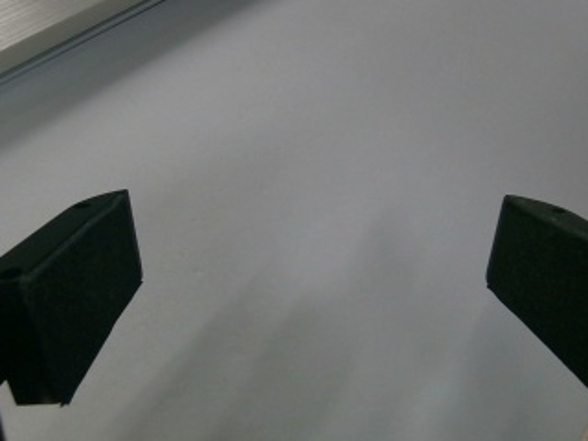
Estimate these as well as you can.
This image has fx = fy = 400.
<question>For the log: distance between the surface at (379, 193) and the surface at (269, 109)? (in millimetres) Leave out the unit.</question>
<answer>66</answer>
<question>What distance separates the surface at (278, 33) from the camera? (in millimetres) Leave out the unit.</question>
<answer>216</answer>
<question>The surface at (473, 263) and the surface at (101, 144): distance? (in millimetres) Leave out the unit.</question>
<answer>160</answer>
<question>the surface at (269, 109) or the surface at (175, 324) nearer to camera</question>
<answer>surface at (175, 324)</answer>
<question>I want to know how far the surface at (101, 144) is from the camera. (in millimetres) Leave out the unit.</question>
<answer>173</answer>
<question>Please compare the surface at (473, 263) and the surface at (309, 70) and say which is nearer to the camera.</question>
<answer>surface at (473, 263)</answer>
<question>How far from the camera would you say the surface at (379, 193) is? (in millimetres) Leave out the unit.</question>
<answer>163</answer>
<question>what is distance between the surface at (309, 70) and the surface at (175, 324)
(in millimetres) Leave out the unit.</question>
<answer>138</answer>
